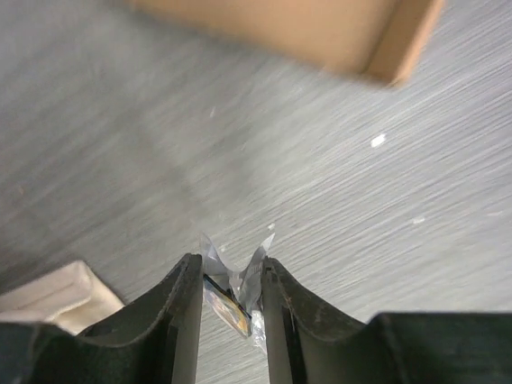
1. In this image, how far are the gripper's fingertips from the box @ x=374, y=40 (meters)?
Roughly 0.135m.
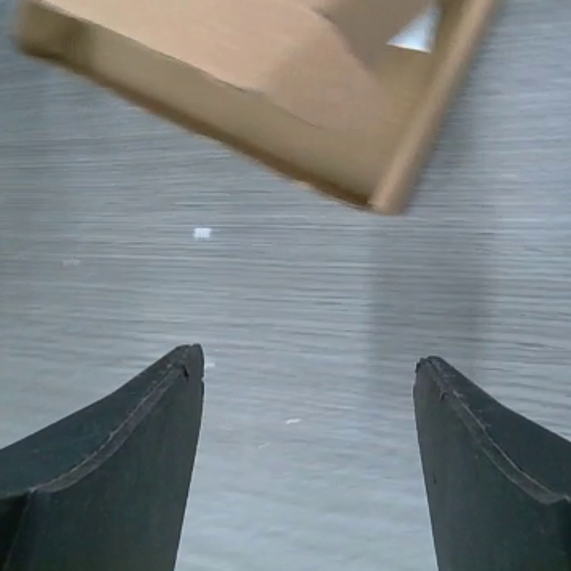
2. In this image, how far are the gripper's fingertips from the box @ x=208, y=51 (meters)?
Roughly 0.075m.
